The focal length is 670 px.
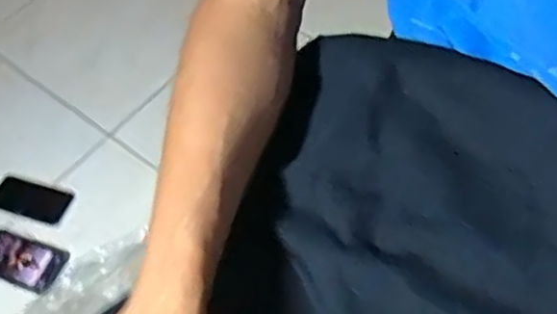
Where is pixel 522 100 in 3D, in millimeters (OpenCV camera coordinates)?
(153, -35, 413)

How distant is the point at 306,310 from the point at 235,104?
136 mm

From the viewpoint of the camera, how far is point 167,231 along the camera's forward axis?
38.9cm

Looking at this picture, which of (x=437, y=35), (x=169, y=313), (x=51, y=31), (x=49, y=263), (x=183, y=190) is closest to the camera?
(x=169, y=313)

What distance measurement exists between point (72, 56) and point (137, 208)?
391mm

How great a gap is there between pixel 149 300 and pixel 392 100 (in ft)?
0.651

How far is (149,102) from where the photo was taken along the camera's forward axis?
1.235 m

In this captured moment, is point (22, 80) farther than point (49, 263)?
Yes

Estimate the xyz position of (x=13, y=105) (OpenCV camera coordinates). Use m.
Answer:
(-0.487, -0.095, 1.250)

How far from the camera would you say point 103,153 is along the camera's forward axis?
3.891ft

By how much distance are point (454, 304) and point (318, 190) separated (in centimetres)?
11.2

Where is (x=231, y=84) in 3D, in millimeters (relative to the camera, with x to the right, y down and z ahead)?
(-30, -46, 426)

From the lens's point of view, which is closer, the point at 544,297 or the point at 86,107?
the point at 544,297

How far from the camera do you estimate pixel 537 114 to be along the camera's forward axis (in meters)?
0.409

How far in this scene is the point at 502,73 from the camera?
1.383ft

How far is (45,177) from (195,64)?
2.680ft

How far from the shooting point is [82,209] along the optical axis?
112.3 centimetres

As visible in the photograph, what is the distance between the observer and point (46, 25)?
53.22 inches

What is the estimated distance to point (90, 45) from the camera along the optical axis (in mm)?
1343

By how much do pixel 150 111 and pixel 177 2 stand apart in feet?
1.117

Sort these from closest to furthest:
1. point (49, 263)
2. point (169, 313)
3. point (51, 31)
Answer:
point (169, 313) → point (49, 263) → point (51, 31)

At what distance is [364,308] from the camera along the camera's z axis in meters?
0.416

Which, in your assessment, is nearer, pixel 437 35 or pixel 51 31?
pixel 437 35
